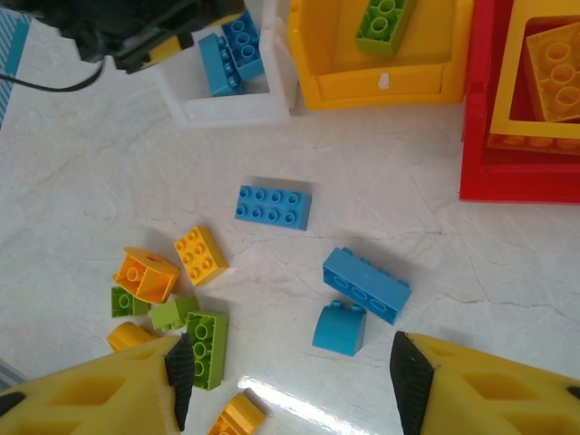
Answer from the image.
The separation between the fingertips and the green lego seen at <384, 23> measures 28.7 centimeters.
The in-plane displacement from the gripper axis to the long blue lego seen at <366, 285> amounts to 5.5 centimeters to the right and 8.2 centimeters down.
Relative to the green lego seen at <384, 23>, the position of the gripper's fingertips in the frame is lower.
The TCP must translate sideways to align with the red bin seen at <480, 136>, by 11.1 centimeters to the right.
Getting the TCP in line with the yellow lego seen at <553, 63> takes 17.3 centimeters to the right and 6.1 centimeters up.
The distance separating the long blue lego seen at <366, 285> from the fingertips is 17.1 centimeters.
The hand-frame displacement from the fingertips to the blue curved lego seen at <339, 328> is 3.8 centimeters to the right, 11.7 centimeters down and 13.3 centimeters forward.
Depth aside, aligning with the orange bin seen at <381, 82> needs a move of 6.8 centimeters to the right and 4.7 centimeters up.
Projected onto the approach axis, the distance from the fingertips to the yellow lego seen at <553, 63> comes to 18.6 centimeters.
